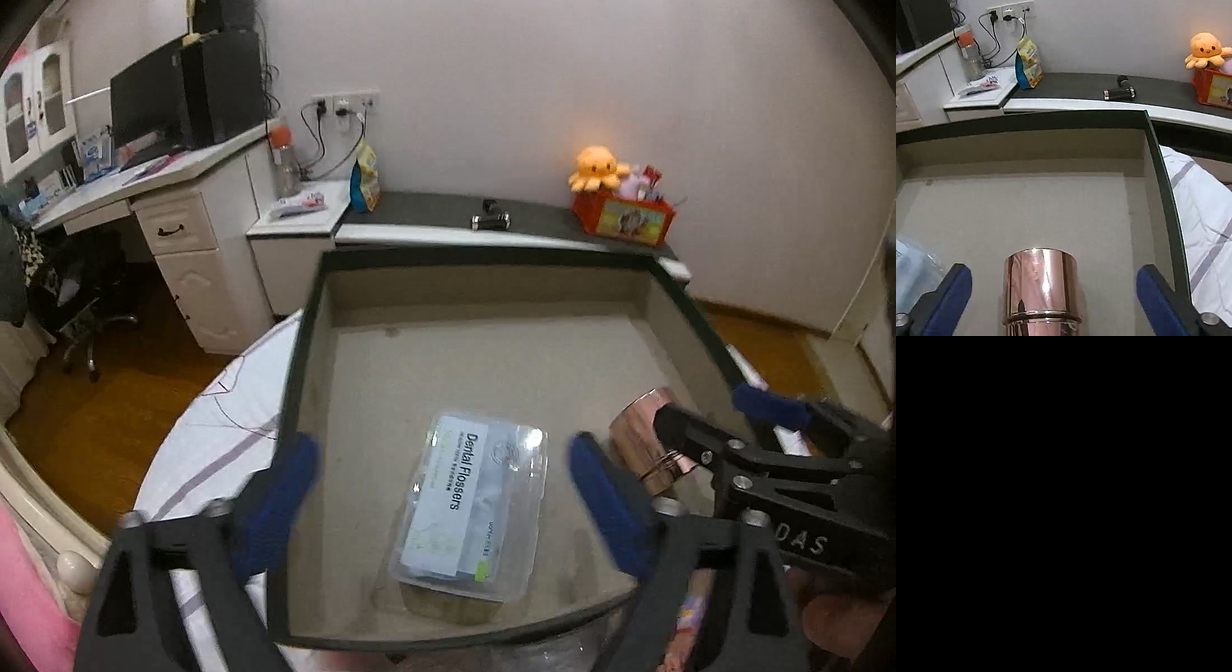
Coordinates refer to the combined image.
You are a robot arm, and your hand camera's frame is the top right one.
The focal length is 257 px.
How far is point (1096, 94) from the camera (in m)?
0.958
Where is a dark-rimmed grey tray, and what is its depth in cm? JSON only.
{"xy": [1165, 182], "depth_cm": 15.5}
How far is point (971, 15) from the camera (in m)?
1.004
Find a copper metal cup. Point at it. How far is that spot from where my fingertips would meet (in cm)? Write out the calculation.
Where the fingertips would meet: pixel (1054, 272), depth ≈ 12.9 cm
Copper metal cup: pixel (1042, 295), depth ≈ 12.8 cm
Ahead = object depth - fingertip depth = 12.8 - 12.9 = -0.1 cm
Right of the fingertips ≈ -0.6 cm
Down from the fingertips ≈ 1.3 cm
Distance = √(ahead² + right² + down²) = √((-0.1)² + (-0.6)² + 1.3²) = 1.4 cm
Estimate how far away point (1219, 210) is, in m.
0.193
